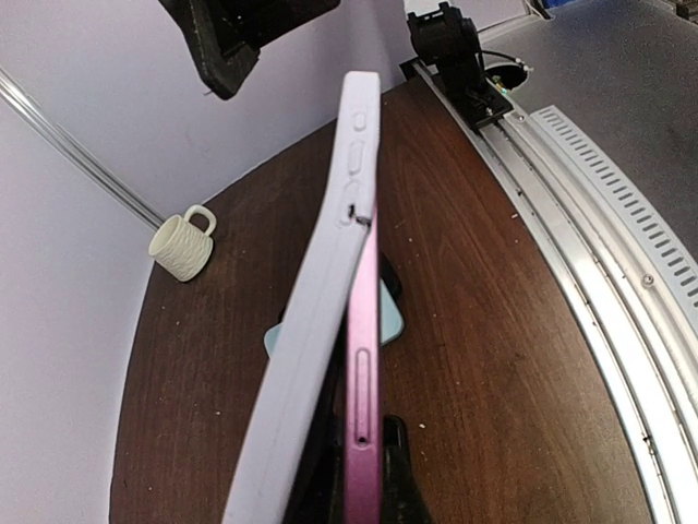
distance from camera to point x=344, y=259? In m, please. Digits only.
0.076
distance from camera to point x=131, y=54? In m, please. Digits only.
0.548
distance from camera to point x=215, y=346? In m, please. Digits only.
0.490
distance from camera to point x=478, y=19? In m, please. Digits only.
0.585
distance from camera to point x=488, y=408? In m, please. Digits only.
0.274
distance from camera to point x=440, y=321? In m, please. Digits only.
0.342
